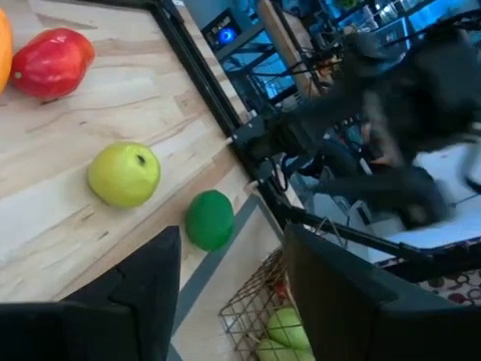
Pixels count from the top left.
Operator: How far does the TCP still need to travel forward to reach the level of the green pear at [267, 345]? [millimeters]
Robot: Around 268 mm to go.
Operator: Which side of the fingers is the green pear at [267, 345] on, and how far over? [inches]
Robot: 3.3 in to the right, approximately.
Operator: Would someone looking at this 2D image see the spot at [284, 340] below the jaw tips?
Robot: Yes.
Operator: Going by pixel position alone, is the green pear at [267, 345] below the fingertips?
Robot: Yes.
